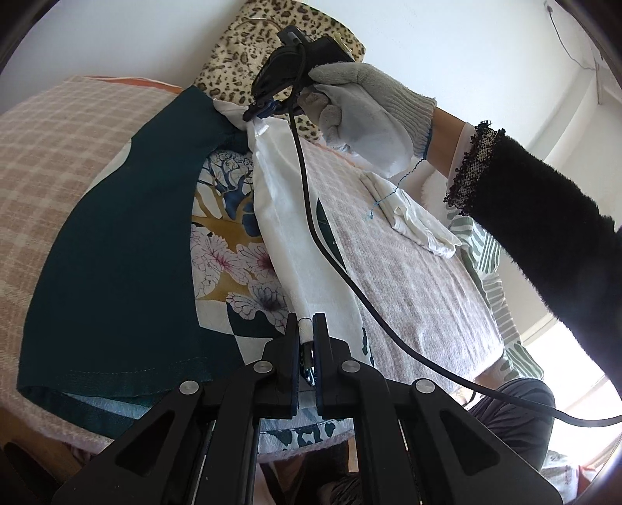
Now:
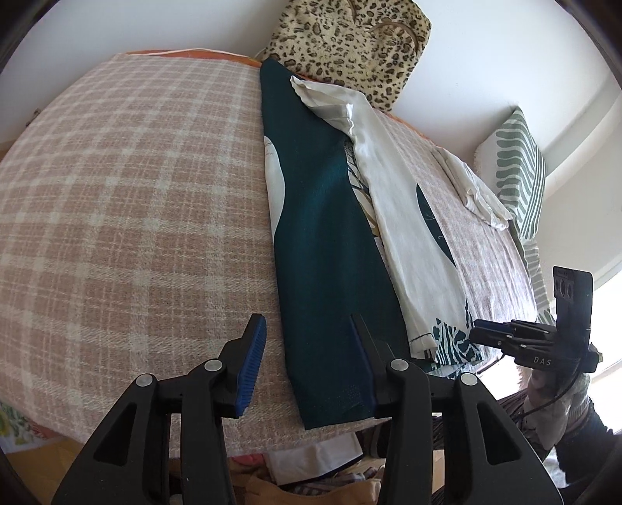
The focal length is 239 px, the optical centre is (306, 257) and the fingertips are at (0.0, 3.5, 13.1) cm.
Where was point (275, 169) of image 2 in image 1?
[116, 160]
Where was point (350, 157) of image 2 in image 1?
[220, 160]
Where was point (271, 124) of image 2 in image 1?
[144, 131]
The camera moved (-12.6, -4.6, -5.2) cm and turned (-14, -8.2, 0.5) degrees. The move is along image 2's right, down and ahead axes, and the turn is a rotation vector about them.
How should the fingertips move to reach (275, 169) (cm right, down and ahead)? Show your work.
Same point in image 1: (116, 160)
Lens distortion: too large to triangulate
Depth by eye: about 20.8 cm
Right of the camera: about -2.9 cm
Down from the camera: about -8.1 cm
Offset = (right, down, depth) - fingertips = (-2.9, -8.1, 20.8) - (0.0, 3.5, 13.1) = (-2.9, -11.6, 7.7) cm
Between the fingers? no
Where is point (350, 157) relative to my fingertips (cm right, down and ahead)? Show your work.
Same point in image 1: (220, 160)
Lens distortion: too large to triangulate
Depth by eye: about 28.3 cm
Right of the camera: about 5.6 cm
Down from the camera: about -12.9 cm
Offset = (right, down, depth) - fingertips = (5.6, -12.9, 28.3) - (0.0, 3.5, 13.1) = (5.6, -16.4, 15.2) cm
Between the fingers? no
